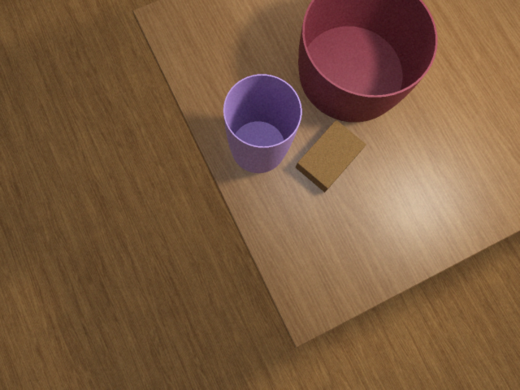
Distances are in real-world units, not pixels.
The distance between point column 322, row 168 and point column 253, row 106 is 18.7 centimetres.
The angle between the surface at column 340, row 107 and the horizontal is 86 deg.
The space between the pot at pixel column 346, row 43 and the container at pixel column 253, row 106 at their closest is 7.4 centimetres.
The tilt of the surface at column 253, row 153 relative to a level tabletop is 89 deg.
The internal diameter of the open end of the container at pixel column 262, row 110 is 13.0 centimetres.
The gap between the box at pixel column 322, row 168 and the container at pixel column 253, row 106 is 2.8 centimetres.
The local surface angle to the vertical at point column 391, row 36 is 9 deg.
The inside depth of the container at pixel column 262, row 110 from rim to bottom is 19.1 centimetres.
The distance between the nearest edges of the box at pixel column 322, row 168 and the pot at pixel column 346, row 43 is 1.1 centimetres.
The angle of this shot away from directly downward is 13 deg.
